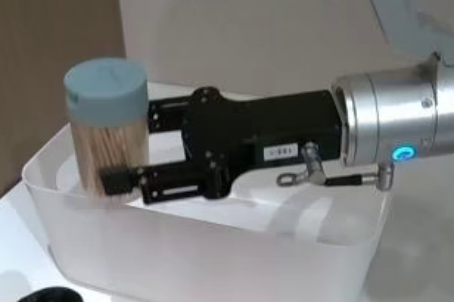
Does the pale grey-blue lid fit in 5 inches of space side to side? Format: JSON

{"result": true}

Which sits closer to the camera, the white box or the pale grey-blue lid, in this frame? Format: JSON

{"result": "pale grey-blue lid"}

